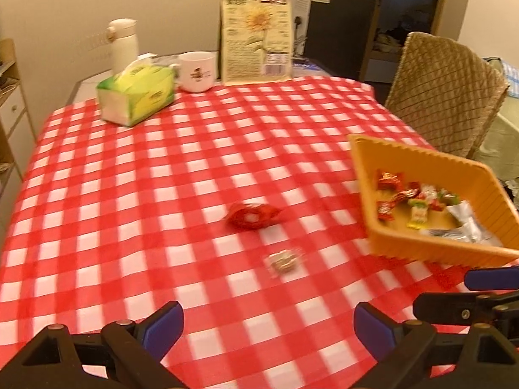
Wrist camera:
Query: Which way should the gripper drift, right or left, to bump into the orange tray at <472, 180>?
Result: right
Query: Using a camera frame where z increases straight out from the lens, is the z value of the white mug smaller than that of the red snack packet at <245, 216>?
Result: no
